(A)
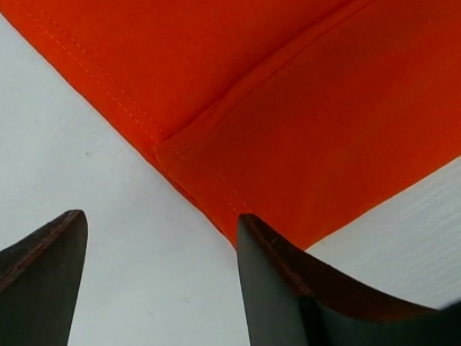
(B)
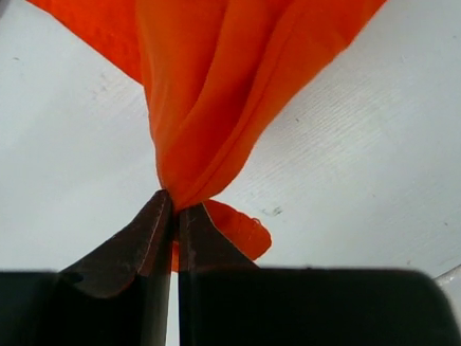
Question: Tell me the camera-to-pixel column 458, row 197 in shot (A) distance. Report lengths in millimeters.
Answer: 215

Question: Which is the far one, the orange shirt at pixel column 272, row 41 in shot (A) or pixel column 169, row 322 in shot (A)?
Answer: pixel column 169, row 322 in shot (A)

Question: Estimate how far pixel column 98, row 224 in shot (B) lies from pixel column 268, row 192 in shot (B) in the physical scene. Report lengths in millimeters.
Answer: 167

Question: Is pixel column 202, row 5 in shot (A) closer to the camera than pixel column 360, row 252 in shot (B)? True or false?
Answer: true

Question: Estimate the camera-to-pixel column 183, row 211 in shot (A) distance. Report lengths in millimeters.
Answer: 232

